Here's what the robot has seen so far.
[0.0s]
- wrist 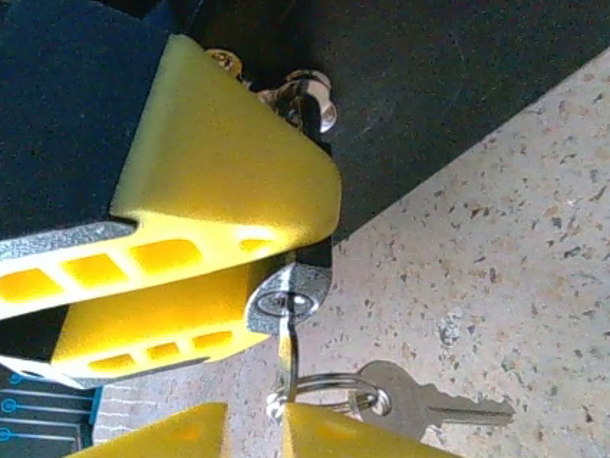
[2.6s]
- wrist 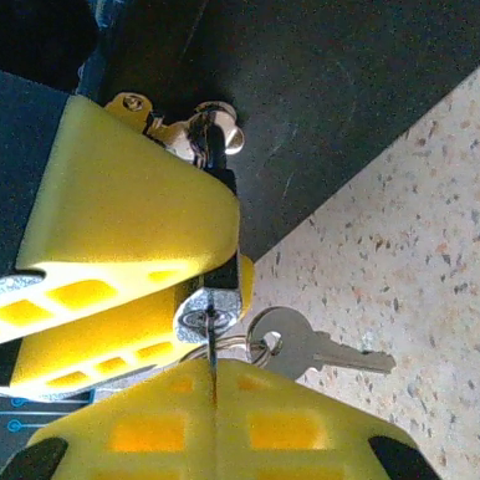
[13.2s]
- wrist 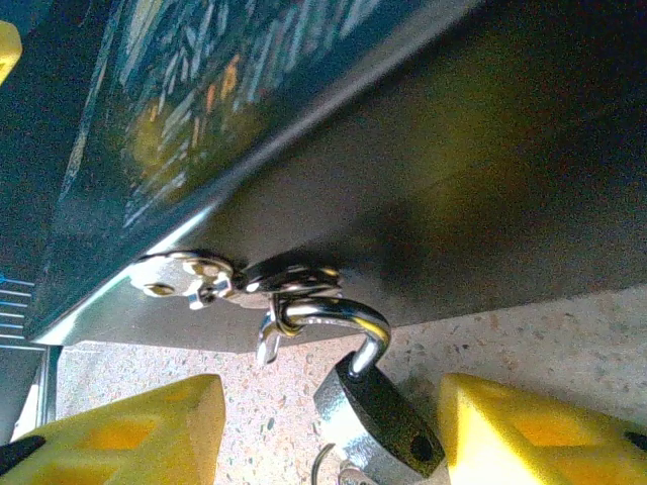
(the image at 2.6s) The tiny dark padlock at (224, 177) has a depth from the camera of 10.5 cm.
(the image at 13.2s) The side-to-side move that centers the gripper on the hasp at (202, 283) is 2.1 cm to the left.
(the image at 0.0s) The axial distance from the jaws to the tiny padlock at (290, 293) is 2.3 cm.
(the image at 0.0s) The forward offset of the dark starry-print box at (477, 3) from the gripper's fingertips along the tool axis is 5.1 cm.
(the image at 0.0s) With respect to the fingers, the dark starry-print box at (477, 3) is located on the right.
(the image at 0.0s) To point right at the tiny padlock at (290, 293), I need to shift 0.7 cm to the right and 1.2 cm up.
